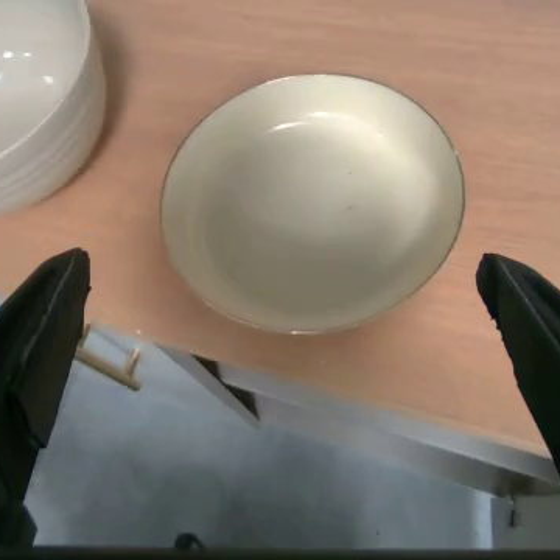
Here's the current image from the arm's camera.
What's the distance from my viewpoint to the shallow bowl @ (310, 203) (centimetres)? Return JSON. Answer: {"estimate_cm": 27.7}
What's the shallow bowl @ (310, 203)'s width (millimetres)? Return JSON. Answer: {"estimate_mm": 154}
